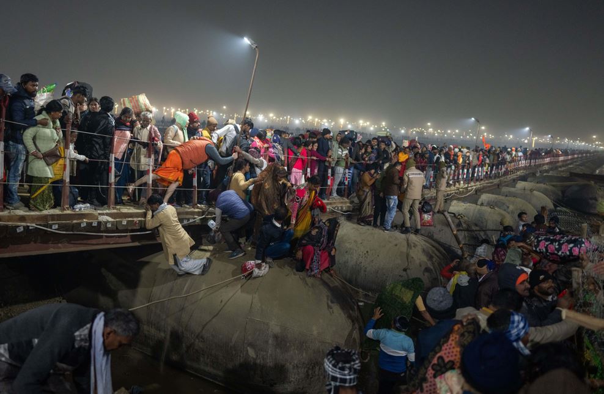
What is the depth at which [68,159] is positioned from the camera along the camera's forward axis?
6.14 meters

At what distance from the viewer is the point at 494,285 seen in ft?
18.6

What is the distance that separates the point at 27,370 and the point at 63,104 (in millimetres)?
5890

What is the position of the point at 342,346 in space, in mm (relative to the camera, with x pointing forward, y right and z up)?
(6449, 720, -2647)

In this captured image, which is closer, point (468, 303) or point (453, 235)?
point (468, 303)

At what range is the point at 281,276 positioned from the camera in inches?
277

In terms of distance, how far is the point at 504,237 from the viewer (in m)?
8.74

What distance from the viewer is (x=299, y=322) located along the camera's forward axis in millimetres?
6449

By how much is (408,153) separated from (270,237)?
6622mm

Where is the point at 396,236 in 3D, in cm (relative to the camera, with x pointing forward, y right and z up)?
(1059, 275, -115)

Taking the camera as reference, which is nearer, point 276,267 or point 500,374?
point 500,374

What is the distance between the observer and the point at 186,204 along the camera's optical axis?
8.35 m

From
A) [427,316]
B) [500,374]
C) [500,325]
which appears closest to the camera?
[500,374]

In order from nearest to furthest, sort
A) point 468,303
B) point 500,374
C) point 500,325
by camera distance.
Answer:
point 500,374 → point 500,325 → point 468,303

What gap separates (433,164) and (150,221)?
12290 millimetres

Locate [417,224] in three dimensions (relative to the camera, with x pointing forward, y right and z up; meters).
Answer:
(11.50, 3.64, -0.86)

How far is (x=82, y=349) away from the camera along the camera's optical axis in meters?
3.09

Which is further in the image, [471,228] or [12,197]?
[471,228]

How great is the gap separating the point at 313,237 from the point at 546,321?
408cm

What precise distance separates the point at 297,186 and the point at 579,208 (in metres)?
23.5

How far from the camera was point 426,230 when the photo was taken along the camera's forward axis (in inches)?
503

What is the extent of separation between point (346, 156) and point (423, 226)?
3.55 meters

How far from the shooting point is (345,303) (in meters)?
7.00
